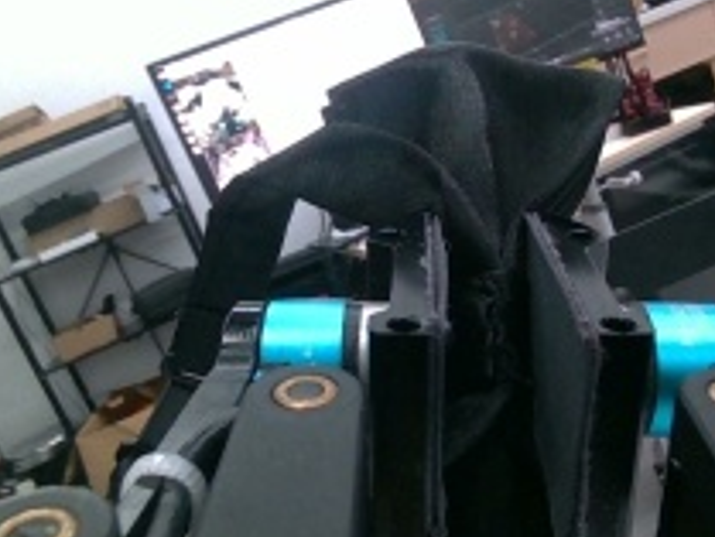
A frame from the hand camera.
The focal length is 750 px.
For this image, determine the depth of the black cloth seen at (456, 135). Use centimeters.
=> 9.6
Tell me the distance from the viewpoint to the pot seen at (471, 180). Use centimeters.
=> no pot in this image
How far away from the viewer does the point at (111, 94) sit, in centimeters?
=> 286.2
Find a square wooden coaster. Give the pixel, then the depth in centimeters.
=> not in view
